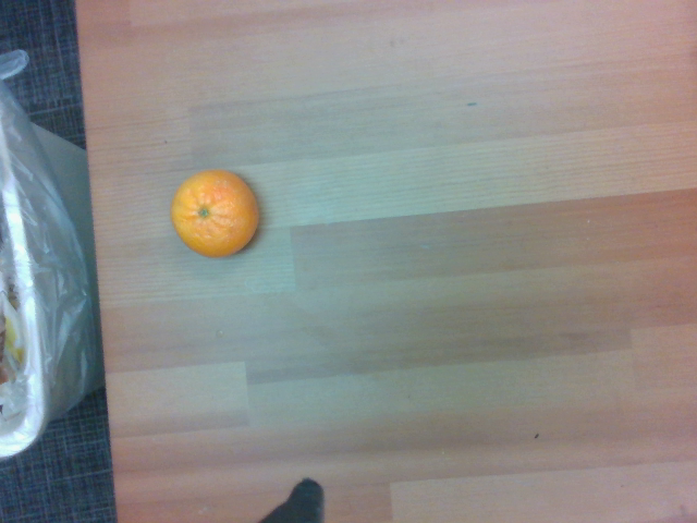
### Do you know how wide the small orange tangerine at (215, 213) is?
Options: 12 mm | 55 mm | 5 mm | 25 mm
55 mm

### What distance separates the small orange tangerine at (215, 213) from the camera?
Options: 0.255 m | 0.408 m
0.408 m

